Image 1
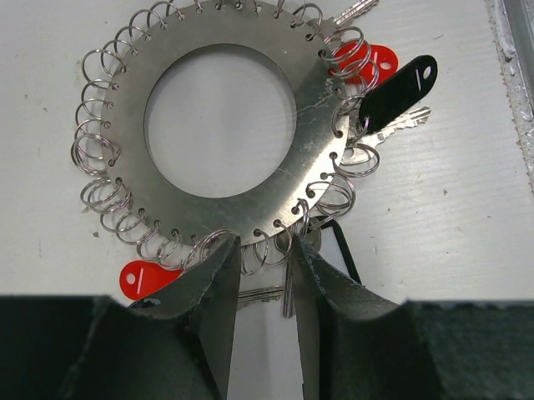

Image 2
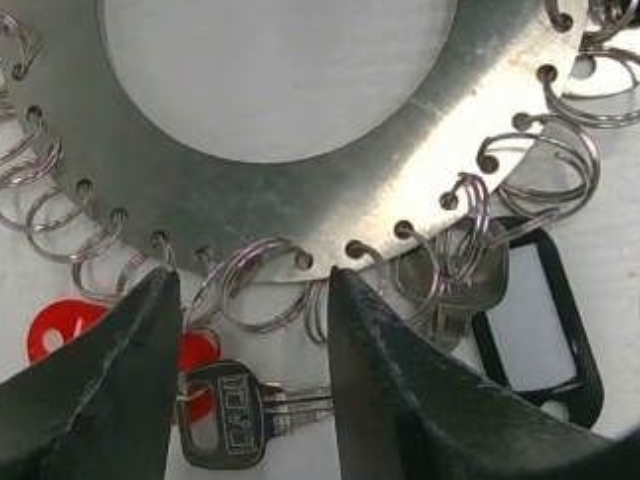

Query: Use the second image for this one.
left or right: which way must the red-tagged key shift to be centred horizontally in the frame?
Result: right
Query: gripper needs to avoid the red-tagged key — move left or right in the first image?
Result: left
